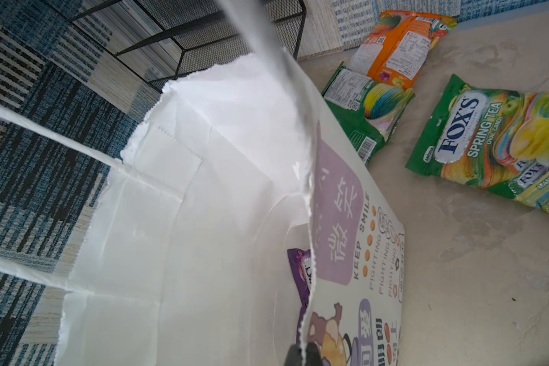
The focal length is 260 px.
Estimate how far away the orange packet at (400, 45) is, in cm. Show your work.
Real span ≈ 11.8 cm
Edges: (377, 80), (423, 13)
Span in pixels = √((423 - 377)² + (80 - 13)²) = 81 px
Distance = focal length · real span / span in pixels = 260 · 11.8 / 81 = 37.9 cm
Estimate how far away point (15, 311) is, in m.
0.46
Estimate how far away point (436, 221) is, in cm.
32.3
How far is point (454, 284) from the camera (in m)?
0.29
